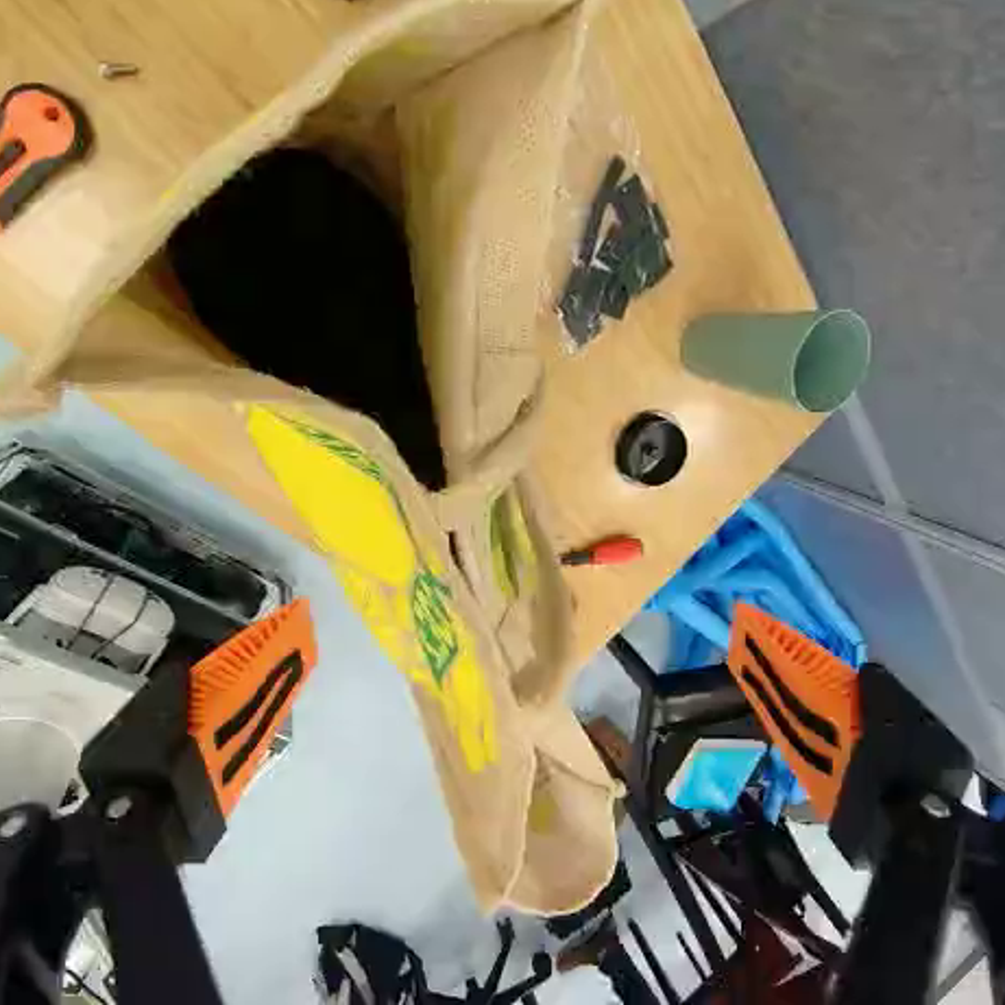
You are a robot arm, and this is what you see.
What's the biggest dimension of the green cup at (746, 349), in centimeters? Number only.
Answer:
17.1
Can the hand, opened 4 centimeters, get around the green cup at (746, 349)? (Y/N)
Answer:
N.
